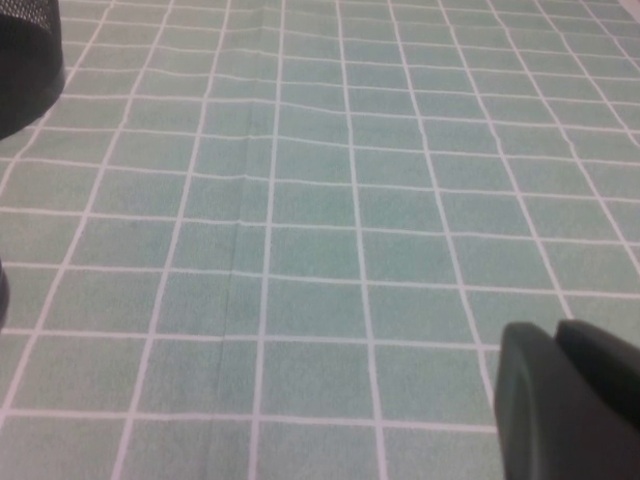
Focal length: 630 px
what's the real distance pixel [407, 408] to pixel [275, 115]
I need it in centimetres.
23.9 cm
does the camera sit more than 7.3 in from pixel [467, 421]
yes
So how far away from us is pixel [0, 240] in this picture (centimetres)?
31.7 cm
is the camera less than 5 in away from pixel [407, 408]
no
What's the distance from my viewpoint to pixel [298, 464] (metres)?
0.241 m
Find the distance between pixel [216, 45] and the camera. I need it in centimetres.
50.1 cm
